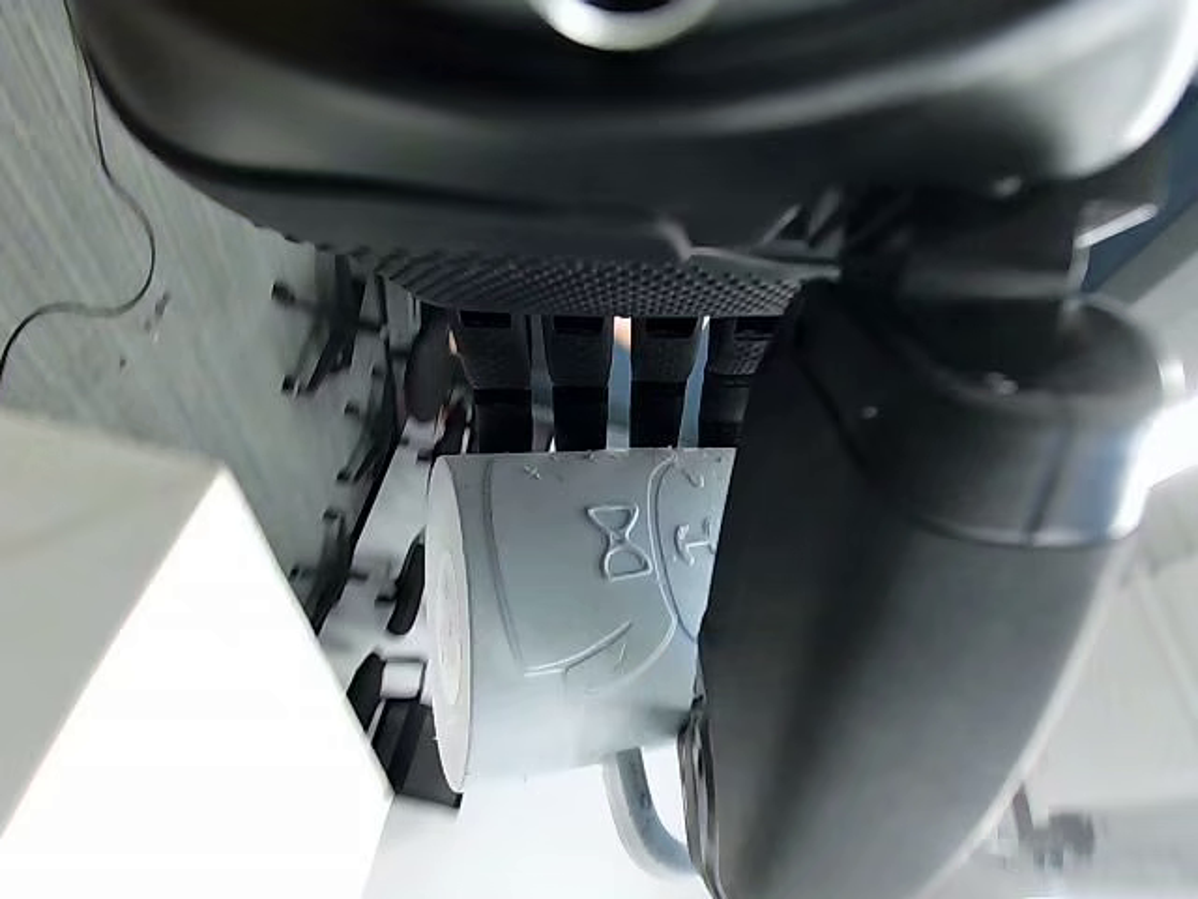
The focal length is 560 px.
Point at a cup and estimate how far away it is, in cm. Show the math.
Pixel: (560, 637)
Opposite edges: (577, 454), (577, 766)
Apparent size = 766 - 454 = 312 px
True size: about 6.1 cm
Distance = focal length * true size / apparent size = 560 * 6.1 / 312 = 10.9 cm
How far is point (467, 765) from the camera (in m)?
0.103
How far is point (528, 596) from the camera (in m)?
0.102
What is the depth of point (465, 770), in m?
0.104
